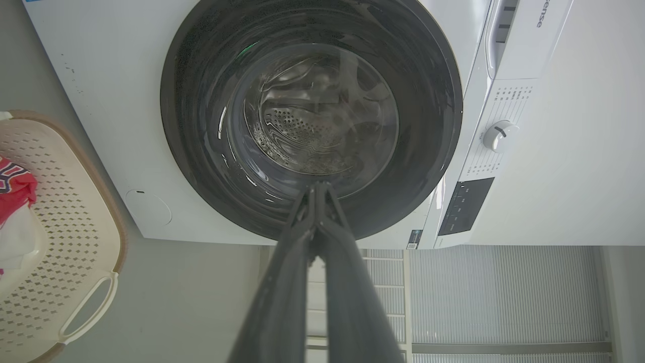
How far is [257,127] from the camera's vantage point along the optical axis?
0.505 metres

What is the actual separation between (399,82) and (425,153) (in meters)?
0.129

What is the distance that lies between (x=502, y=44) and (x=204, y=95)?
1.548 ft

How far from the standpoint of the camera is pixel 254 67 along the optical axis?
412mm

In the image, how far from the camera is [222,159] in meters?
0.462

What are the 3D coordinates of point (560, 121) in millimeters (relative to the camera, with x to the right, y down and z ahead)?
(456, -100, 449)

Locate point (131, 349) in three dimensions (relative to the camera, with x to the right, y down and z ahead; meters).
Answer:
(-0.506, 0.468, 0.624)

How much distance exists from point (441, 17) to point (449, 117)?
14.5 cm

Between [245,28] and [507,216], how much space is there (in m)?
0.683

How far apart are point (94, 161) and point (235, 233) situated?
34.0cm

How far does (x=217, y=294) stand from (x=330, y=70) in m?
1.089

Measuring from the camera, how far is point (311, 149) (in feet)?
1.721

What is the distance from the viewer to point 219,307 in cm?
111.0

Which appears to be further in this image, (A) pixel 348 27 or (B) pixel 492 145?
(B) pixel 492 145

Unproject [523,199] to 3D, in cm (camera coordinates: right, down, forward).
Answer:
(46.7, 6.0, 55.6)

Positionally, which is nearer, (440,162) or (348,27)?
(348,27)

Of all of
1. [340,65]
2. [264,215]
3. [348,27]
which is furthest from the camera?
[264,215]

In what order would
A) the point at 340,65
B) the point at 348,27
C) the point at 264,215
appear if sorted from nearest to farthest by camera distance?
the point at 348,27 < the point at 340,65 < the point at 264,215

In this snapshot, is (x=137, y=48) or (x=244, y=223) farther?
(x=244, y=223)

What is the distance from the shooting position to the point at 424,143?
41.9cm

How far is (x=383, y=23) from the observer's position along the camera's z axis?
33.0 centimetres

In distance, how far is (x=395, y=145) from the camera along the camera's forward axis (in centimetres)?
45.7

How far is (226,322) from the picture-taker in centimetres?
117.4
